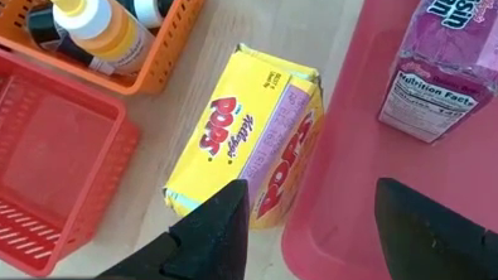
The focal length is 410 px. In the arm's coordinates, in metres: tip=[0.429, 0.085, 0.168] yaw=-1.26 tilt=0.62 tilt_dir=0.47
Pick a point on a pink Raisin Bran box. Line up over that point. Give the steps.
Pink Raisin Bran box: at (468, 29)
Where the gripper would land: (317, 215)
Offset right in the image ≈ 0.065 m
Offset up in the image ≈ 0.067 m
Image right, in the arm's axes = (cos(yaw), sin(yaw)) = (cos(-1.26), sin(-1.26)) = (0.306, -0.952)
Image up, in the arm's axes = (-sin(yaw), cos(yaw)) = (0.952, 0.306)
Move = offset right × image right + offset up × image up = 0.065 × (0.306, -0.952) + 0.067 × (0.952, 0.306) = (0.084, -0.041) m
Goal = tip + move = (0.429, 0.085) + (0.084, -0.041) = (0.513, 0.044) m
Distance to move = √(0.084² + (-0.041)²) = 0.093 m
Lined up before the move (within 0.02 m)? 0.093 ≥ 0.02, so no
